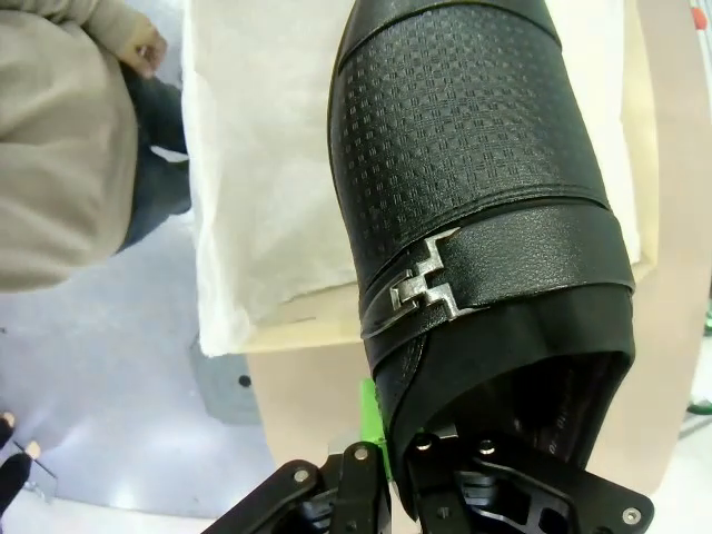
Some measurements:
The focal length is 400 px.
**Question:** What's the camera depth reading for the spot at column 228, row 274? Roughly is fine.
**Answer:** 11 inches

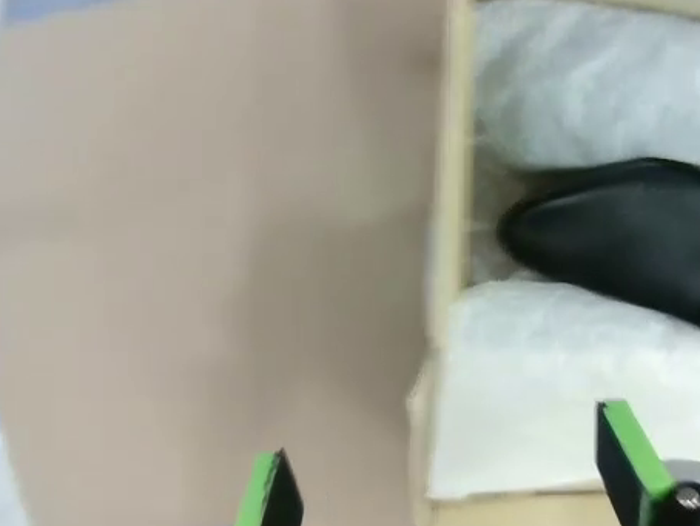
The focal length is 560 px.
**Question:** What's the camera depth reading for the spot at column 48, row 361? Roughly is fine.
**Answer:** 20 inches

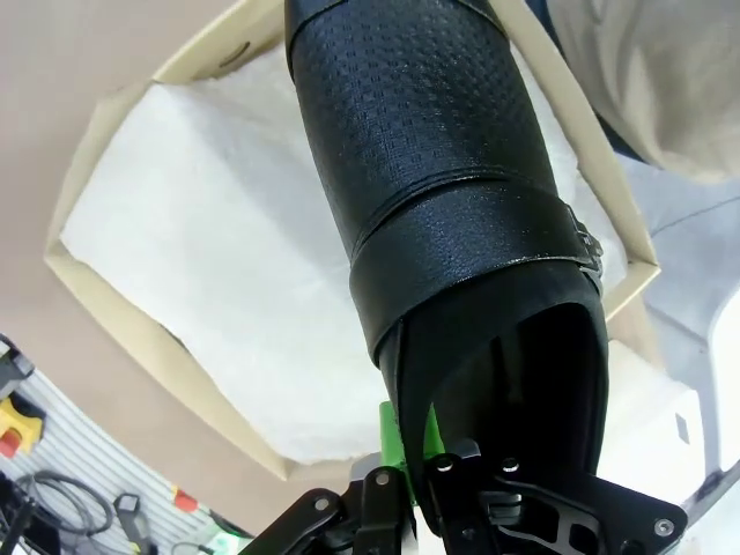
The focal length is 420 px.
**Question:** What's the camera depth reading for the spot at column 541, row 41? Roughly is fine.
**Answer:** 9 inches

